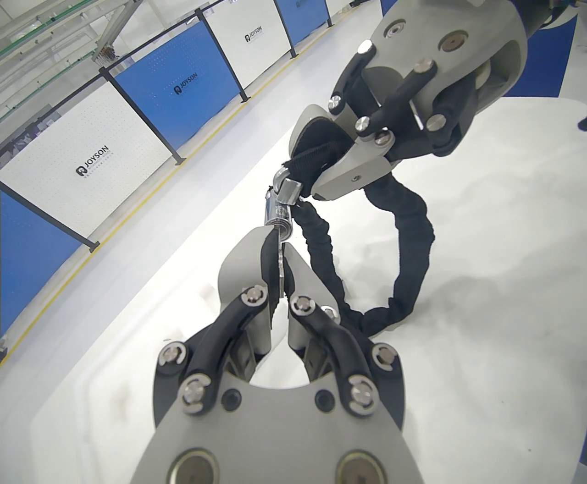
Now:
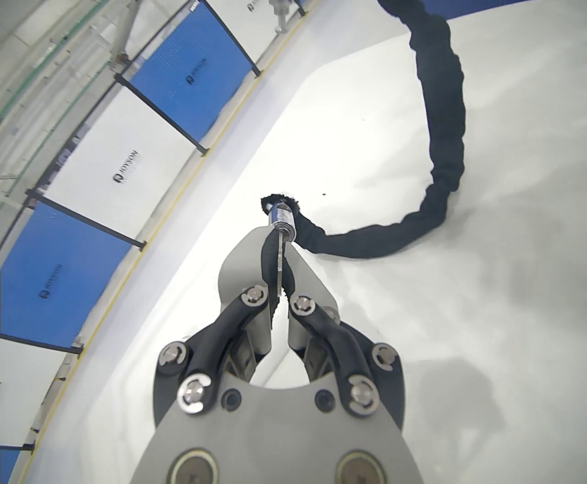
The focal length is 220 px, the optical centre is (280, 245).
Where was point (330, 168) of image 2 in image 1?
[313, 203]
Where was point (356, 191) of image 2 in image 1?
[333, 226]
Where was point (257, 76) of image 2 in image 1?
[243, 101]
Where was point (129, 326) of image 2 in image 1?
[65, 333]
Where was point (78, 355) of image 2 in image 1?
[1, 361]
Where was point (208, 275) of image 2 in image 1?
[194, 283]
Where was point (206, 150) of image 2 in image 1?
[182, 159]
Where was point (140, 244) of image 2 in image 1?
[91, 245]
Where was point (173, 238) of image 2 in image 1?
[132, 243]
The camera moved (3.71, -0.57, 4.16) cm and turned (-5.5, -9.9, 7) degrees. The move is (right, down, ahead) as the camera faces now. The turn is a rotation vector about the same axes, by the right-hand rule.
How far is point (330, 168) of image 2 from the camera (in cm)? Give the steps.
In image 1: (313, 203)
Lens distortion: small
With the camera's turn undone = (313, 203) rotated by (5.5, 9.9, -7) degrees = (347, 172)
Shift in x = 347 - 330 = 17 px
Pixels from centre = 347 - 280 = 67 px
Depth = (focal length · move right - pixels from centre · move ahead) / shift = (220 · 3.71 - 67 · 4.16) / 17 = (816.2 - 278.72) / 17 = 537.48 / 17 = 31.6 cm
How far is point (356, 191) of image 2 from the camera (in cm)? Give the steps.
In image 1: (333, 226)
Lens distortion: small
With the camera's turn undone = (333, 226) rotated by (5.5, 9.9, -7) degrees = (372, 193)
Shift in x = 372 - 356 = 16 px
Pixels from centre = 372 - 280 = 92 px
Depth = (focal length · move right - pixels from centre · move ahead) / shift = (220 · 3.71 - 92 · 4.16) / 16 = (816.2 - 382.72) / 16 = 433.48 / 16 = 27.1 cm
